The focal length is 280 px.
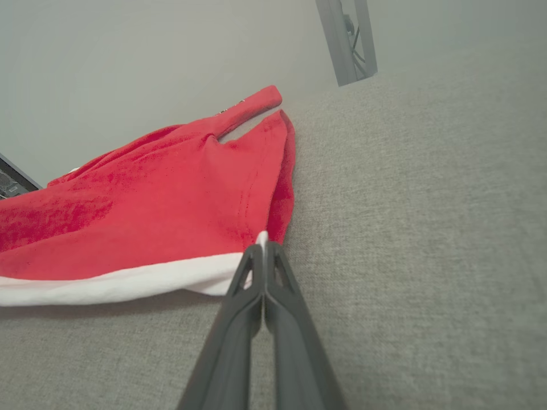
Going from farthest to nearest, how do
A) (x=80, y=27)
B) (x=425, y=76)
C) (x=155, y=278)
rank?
1. (x=80, y=27)
2. (x=425, y=76)
3. (x=155, y=278)

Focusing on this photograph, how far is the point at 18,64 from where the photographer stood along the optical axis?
24.31 inches

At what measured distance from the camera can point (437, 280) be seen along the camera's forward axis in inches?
3.89

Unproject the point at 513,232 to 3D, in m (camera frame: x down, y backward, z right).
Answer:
(0.010, -0.102, 0.085)

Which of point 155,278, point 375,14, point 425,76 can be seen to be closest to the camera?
point 155,278

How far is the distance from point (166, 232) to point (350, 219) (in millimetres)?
108

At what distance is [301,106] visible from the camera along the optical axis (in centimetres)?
27.1

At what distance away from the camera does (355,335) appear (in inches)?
3.75

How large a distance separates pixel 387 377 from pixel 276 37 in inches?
21.78

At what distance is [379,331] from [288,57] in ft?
1.767

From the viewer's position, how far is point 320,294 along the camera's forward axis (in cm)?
11.2

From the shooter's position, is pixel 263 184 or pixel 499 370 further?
pixel 263 184

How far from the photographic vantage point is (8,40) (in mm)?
580

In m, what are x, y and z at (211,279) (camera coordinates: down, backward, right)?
(0.035, -0.126, -0.029)

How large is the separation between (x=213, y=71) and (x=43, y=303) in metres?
0.526

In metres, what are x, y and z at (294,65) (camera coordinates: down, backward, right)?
(-0.257, -0.540, 0.038)

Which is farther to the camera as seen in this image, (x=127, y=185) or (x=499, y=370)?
(x=127, y=185)

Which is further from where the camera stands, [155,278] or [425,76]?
[425,76]

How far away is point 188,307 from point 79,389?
0.066m

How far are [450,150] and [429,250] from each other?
64 millimetres

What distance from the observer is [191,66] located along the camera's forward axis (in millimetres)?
570

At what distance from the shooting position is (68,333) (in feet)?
0.507

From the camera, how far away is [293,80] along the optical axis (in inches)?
22.04
